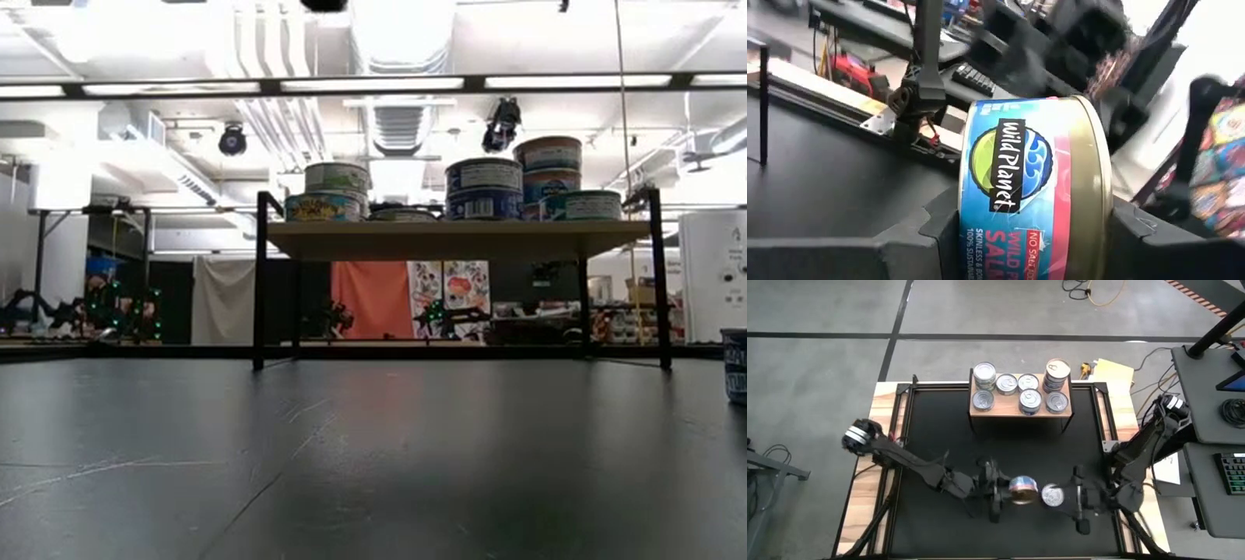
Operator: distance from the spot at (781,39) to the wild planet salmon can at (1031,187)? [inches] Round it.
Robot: 142 in
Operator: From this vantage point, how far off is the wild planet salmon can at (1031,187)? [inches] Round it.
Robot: 3 in
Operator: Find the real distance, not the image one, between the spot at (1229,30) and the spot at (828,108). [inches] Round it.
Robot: 165 in
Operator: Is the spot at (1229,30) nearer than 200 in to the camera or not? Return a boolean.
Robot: True
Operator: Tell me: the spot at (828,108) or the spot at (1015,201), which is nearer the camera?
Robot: The spot at (1015,201)
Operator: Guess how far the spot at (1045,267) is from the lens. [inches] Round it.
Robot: 3 in
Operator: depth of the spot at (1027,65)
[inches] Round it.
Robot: 8 in
